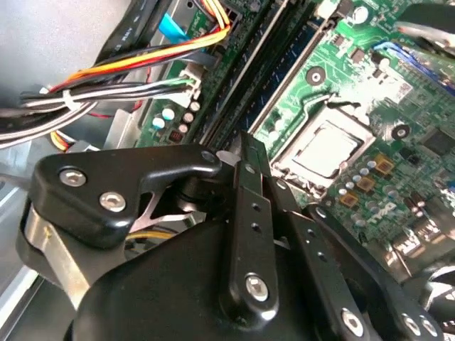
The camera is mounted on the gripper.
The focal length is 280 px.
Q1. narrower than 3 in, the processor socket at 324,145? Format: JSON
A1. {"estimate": true}

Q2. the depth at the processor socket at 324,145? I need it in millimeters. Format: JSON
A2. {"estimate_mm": 194}

